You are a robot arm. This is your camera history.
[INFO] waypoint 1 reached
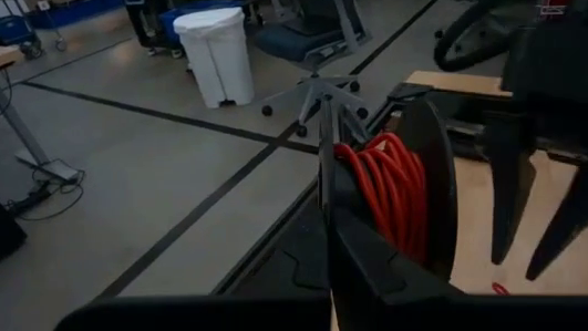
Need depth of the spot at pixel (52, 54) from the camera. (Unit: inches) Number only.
176.9
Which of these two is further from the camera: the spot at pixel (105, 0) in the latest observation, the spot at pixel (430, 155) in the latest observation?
spot at pixel (105, 0) in the latest observation
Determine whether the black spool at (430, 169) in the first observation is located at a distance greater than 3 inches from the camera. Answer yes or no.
yes
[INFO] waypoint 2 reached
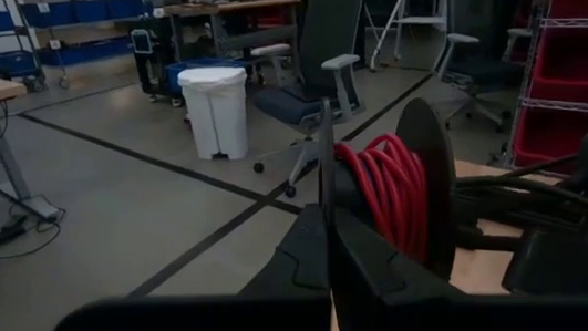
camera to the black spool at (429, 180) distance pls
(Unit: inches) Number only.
5.0
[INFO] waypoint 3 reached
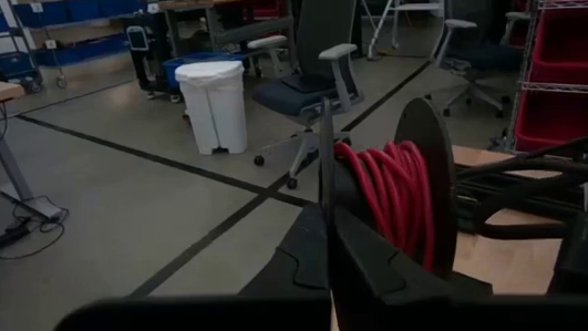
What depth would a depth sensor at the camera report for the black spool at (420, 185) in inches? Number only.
4.8
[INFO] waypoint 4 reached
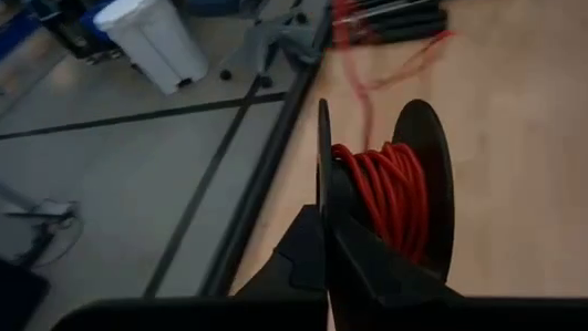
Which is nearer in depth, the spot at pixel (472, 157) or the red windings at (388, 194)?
red windings at (388, 194)
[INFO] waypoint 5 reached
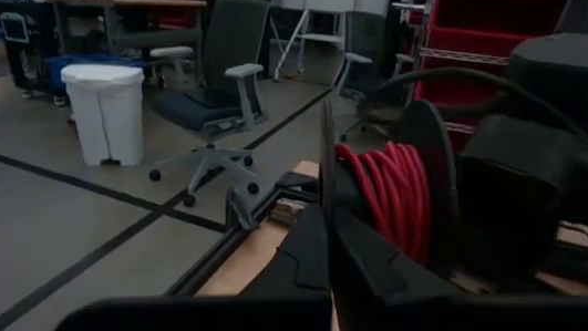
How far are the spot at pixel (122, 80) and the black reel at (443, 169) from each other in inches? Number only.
90.9
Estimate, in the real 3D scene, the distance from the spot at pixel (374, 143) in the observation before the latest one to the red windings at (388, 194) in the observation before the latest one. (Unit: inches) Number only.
10.3
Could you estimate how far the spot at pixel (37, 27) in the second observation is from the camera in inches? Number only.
171.0
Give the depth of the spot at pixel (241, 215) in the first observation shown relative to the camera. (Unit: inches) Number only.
63.6
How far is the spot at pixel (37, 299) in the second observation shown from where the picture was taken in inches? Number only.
59.2
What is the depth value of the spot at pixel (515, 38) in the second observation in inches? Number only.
107.3
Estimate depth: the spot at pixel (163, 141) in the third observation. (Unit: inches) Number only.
113.3
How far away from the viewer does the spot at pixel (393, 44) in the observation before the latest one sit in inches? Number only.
18.5
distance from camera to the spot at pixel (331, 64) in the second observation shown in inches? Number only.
69.7
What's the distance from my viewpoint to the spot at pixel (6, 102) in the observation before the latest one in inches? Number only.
164.4
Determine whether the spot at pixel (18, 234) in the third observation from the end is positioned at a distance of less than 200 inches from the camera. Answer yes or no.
yes
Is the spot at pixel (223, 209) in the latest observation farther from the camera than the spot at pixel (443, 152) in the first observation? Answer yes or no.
yes
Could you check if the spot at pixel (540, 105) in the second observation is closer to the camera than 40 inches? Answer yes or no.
no
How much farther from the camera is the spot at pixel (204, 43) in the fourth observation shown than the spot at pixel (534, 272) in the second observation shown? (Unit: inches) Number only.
102.8
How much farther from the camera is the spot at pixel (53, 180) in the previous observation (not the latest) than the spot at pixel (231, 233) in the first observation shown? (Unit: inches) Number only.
34.4
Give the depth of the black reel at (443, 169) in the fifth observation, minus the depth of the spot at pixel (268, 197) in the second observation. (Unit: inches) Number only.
-76.8
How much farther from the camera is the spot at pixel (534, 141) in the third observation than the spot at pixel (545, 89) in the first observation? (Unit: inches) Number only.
55.8
